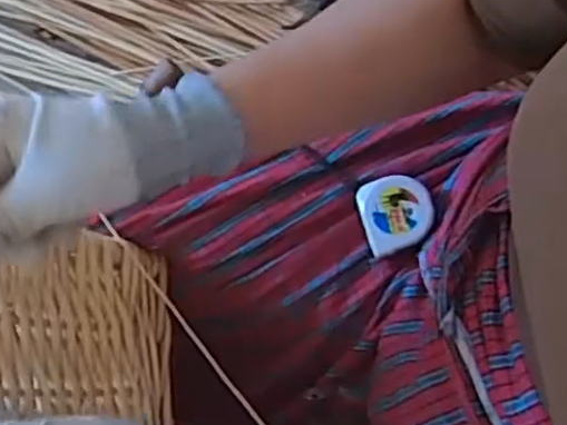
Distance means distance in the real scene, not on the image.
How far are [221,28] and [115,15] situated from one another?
14.1 centimetres

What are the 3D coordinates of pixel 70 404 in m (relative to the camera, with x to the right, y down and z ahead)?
(-0.134, 0.121, 0.468)

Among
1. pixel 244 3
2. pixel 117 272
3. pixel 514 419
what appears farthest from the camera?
pixel 244 3

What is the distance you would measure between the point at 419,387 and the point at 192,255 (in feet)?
0.634

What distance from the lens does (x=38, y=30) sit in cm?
100.1

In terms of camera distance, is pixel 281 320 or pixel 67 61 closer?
pixel 281 320

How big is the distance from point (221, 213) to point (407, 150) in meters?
0.149

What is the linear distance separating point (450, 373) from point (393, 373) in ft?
0.186

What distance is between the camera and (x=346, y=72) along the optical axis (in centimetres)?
45.2

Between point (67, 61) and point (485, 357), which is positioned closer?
point (485, 357)

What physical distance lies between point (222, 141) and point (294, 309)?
0.199 m

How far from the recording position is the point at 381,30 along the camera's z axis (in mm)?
450

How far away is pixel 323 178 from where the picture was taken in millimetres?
558

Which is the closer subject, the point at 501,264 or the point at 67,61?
the point at 501,264

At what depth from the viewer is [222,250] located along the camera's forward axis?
1.819 ft

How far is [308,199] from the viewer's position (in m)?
0.552

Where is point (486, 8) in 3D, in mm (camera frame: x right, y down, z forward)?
(113, -114, 424)

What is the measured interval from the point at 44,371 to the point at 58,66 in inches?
24.41

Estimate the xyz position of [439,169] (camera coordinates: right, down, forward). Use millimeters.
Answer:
(114, -31, 553)

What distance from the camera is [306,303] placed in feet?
1.823

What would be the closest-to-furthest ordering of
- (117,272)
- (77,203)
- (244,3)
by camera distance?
(77,203)
(117,272)
(244,3)

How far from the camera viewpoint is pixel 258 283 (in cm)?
56.1

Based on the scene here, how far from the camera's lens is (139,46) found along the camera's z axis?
980 mm
